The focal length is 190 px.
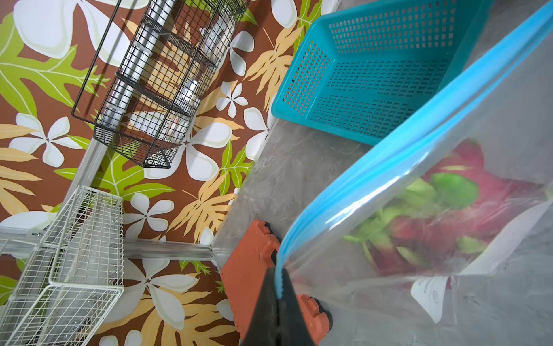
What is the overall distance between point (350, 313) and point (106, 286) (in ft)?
1.276

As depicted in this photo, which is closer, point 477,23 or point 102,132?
point 477,23

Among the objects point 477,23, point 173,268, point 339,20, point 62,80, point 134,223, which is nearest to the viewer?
point 477,23

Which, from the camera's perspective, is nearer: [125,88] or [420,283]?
[420,283]

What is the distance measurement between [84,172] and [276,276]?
1.746ft

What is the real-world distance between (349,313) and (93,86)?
25.59 inches

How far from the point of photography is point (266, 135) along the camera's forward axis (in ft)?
2.284

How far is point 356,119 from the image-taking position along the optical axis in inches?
17.83

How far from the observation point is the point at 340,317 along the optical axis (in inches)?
14.16

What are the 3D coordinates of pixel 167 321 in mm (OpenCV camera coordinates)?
(-252, 328, 450)

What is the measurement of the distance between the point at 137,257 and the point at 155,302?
0.483ft

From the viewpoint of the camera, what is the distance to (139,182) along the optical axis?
0.518 meters

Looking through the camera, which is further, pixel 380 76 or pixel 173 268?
pixel 173 268

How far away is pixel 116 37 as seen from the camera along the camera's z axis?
0.387 m

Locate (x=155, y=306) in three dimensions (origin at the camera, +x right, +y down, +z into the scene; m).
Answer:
(-0.289, 0.303, 0.465)

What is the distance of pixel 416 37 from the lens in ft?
1.266

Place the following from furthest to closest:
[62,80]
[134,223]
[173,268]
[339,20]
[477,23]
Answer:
[173,268]
[134,223]
[339,20]
[62,80]
[477,23]

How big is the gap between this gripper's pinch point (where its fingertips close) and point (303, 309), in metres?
0.323

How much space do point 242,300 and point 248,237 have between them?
13.3 cm

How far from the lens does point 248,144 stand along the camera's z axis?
0.669 meters

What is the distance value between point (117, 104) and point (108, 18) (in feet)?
0.485

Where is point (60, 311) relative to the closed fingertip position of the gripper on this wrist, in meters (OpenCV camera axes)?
(-0.275, 0.116, 0.151)

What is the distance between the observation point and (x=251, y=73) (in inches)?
22.80

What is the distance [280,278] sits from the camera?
0.083m

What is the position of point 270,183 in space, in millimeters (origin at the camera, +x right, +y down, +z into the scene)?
(-17, 35, 587)

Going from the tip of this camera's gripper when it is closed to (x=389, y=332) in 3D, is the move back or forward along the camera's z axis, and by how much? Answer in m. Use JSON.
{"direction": "forward", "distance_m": 0.214}

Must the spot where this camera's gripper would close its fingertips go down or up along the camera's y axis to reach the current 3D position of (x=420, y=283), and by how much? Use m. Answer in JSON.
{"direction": "down", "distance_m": 0.112}
